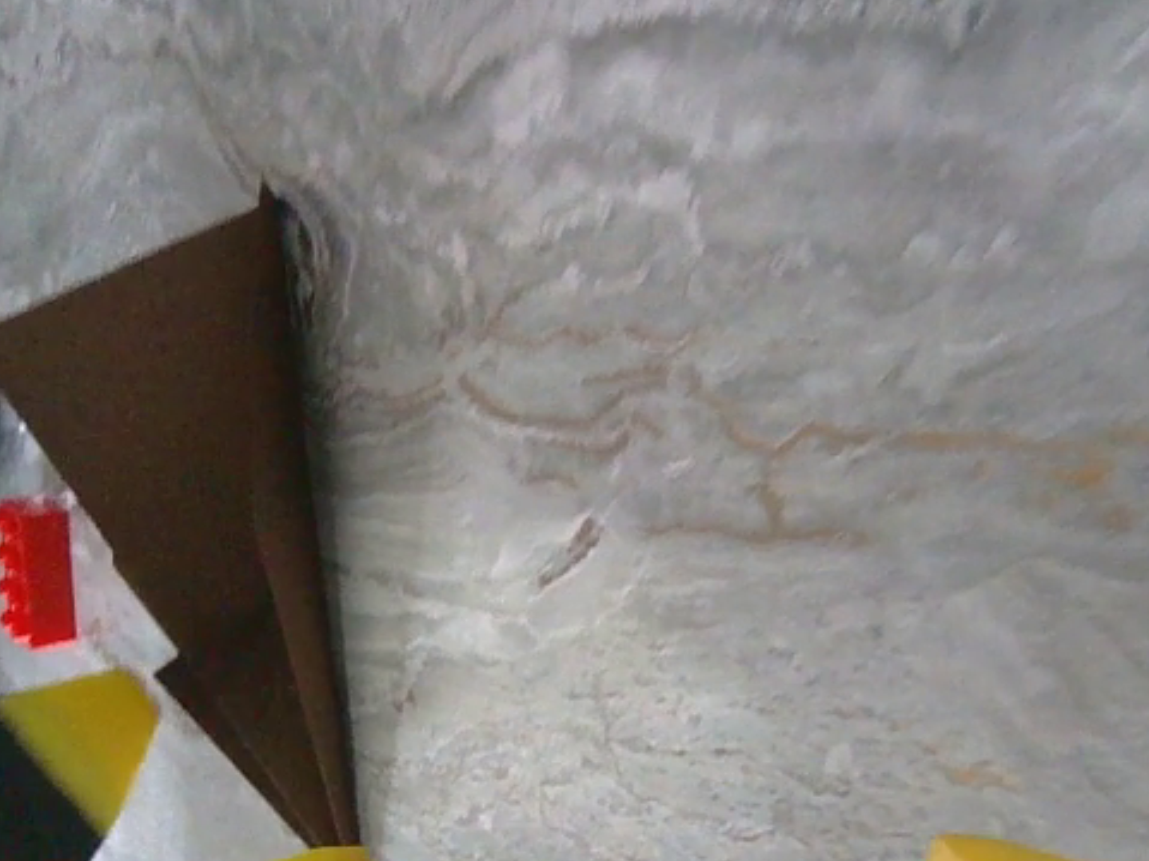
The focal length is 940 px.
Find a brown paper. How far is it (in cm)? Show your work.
Pixel: (154, 377)
Endpoints: (122, 271), (349, 737)
Size in the image = sqrt((349 - 122)**2 + (737 - 271)**2) = 518 px
Physical size ~ 14.1 cm
Depth = focal length * physical size / size in the image = 940 * 14.1 / 518 = 25.6 cm
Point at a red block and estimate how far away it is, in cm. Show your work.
Pixel: (32, 550)
Endpoints: (28, 500), (38, 646)
Size in the image = sqrt((38 - 28)**2 + (646 - 500)**2) = 146 px
Physical size ~ 6.6 cm
Depth = focal length * physical size / size in the image = 940 * 6.6 / 146 = 42.5 cm
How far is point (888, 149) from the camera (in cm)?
13.8
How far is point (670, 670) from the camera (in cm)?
18.3
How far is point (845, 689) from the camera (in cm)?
15.6
